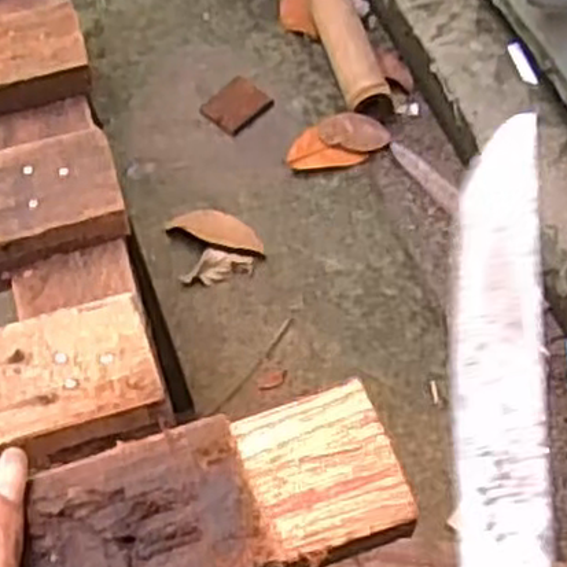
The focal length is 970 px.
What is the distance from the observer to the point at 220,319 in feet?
3.075

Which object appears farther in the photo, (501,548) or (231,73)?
(231,73)

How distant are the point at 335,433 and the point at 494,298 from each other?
0.077 metres

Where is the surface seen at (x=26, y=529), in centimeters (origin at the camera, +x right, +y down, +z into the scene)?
(-9.1, 8.7, 33.7)

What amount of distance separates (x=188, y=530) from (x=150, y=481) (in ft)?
0.076

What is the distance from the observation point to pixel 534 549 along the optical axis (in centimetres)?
32.1

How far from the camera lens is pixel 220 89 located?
1.105 m

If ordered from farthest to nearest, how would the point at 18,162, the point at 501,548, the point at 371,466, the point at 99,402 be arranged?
the point at 18,162 → the point at 99,402 → the point at 371,466 → the point at 501,548

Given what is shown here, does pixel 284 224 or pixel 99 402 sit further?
pixel 284 224

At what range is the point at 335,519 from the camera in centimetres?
34.9

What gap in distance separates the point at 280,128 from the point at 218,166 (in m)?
0.085

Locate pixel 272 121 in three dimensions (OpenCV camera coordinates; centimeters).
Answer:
(-1.2, -17.9, 107.5)

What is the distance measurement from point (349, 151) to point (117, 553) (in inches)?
29.35

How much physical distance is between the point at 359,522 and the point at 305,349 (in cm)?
57.3

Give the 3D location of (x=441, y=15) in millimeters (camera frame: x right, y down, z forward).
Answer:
(171, -291, 1066)

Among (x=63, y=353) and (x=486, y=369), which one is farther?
(x=63, y=353)

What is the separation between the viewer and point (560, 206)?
36.54 inches

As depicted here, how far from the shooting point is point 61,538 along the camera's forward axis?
1.116ft

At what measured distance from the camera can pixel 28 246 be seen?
0.469 m

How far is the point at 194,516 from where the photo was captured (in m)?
0.340

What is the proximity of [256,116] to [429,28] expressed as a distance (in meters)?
0.209

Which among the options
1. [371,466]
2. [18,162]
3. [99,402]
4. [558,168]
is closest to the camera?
[371,466]

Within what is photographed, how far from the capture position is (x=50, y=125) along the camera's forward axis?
532mm
